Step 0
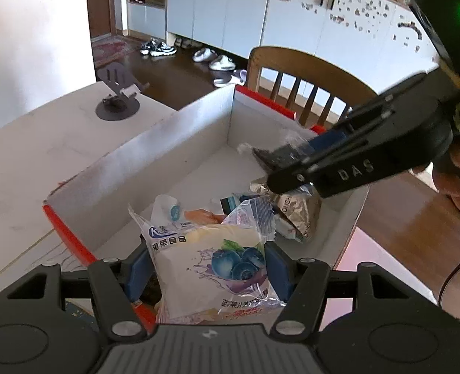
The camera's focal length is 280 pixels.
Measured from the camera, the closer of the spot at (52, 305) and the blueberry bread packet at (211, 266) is the spot at (52, 305).
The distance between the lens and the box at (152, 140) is 28.0 cm.
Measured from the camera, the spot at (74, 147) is 38.8 cm away.
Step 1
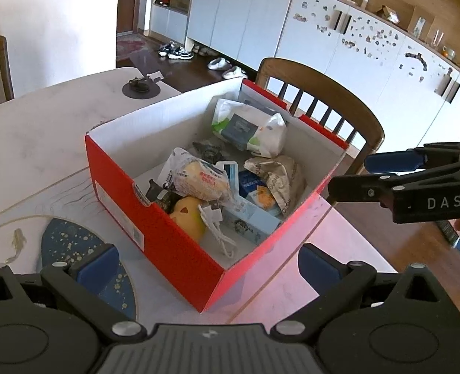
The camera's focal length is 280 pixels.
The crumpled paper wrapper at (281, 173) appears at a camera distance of 39.3 cm.
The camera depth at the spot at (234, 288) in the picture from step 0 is 12.5 cm.
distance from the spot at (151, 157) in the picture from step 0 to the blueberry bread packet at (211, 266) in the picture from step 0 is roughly 19.4 cm
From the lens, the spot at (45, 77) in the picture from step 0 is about 95.1 cm away.
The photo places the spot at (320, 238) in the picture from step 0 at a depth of 33.7 cm.
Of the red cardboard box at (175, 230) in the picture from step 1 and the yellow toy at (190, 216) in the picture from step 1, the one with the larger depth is the yellow toy.
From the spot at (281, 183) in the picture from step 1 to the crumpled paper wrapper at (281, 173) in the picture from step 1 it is 1.4 cm.
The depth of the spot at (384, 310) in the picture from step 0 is 6.3 cm.
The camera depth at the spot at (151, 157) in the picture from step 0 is 29.2 cm.
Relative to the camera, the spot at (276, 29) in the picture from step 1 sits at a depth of 182.4 cm.
